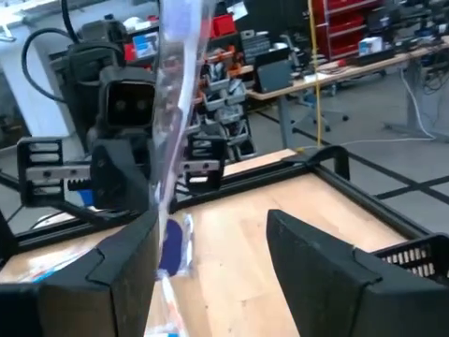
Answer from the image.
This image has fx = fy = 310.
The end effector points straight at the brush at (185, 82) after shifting 0.9 centimeters to the left and 4.2 centimeters up.
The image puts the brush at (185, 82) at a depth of 16.3 centimeters.
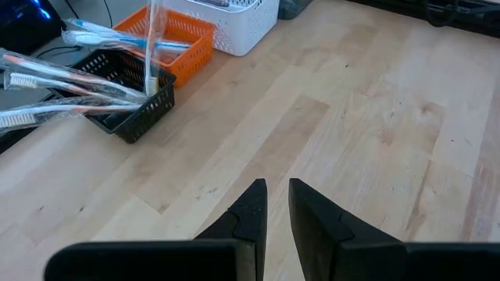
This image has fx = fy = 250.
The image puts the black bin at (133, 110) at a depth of 33.6 centimeters.
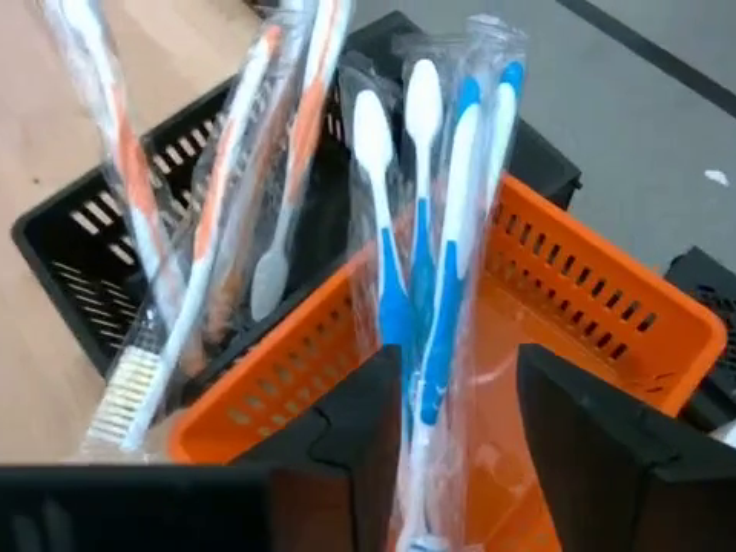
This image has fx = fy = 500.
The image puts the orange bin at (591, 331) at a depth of 21.0 centimeters.
